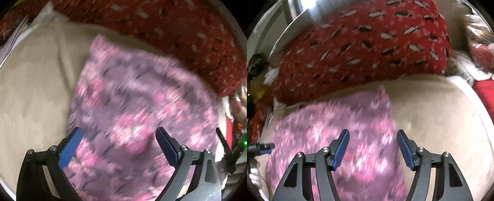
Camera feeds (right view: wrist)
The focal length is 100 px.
Taking the point at x=337, y=156 as the closer one, how much farther is the point at x=407, y=85? By about 6.4 inches.
Range to the red patterned blanket at x=364, y=46? Roughly 10.0 inches from the viewpoint.
Tell me if the point at x=391, y=165 is farther away than the point at x=307, y=65. Reply YES or NO. NO.
Depth to the point at x=401, y=80, please. Approximately 9.9 inches.
